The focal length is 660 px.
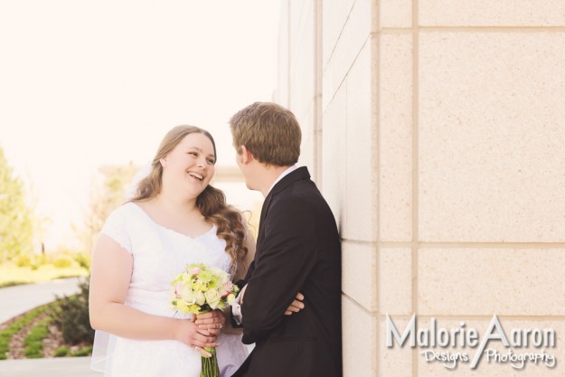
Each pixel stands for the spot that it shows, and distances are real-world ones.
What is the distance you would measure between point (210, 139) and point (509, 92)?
207 cm

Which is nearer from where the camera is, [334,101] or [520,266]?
[520,266]

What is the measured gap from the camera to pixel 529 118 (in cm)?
233

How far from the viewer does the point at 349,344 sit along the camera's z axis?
2.86m

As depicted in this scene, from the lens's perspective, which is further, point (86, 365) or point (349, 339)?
point (86, 365)

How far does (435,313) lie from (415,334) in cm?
10

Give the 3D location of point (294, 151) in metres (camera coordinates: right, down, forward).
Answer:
(0.06, -0.18, 3.15)

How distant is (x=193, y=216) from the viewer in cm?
411

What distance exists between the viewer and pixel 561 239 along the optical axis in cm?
230

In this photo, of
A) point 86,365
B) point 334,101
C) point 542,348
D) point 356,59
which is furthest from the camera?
point 86,365

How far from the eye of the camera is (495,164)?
91.4 inches

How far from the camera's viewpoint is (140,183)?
4.16 meters

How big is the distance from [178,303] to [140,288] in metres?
0.50

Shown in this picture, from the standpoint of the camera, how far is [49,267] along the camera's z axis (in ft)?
90.4

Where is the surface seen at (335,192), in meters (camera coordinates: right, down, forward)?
(0.29, 0.02, 3.61)

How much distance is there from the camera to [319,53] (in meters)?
5.72

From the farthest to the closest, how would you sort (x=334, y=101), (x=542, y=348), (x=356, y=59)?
(x=334, y=101) → (x=356, y=59) → (x=542, y=348)

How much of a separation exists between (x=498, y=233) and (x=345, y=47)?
1.24 metres

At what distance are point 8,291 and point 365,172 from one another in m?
19.2

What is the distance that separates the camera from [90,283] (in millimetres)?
3738

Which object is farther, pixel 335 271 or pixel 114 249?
pixel 114 249

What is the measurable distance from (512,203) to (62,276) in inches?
997

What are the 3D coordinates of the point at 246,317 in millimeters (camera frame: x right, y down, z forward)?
(-152, 544, 2795)
